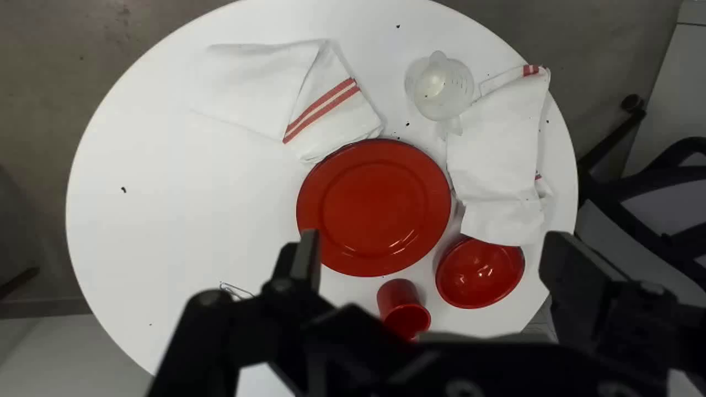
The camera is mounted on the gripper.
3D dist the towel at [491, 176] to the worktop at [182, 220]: 51.3 centimetres
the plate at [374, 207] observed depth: 67.5 centimetres
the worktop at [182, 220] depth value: 66.3 centimetres
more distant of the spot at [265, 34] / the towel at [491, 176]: The towel at [491, 176]
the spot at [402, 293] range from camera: 72.8 centimetres
